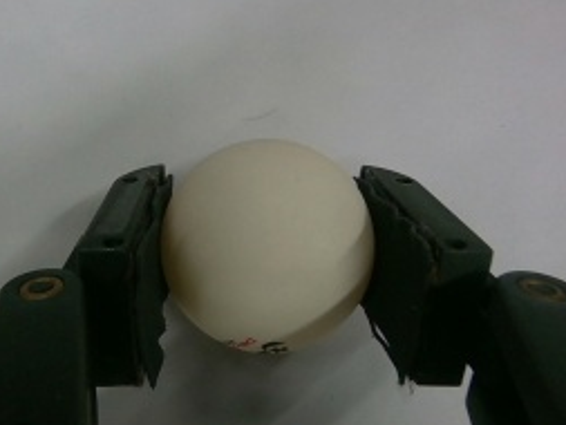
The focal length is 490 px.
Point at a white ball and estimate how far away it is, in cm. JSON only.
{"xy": [267, 238], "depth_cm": 6.7}
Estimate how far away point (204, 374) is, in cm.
10.5
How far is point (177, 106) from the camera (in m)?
0.125
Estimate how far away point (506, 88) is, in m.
0.128
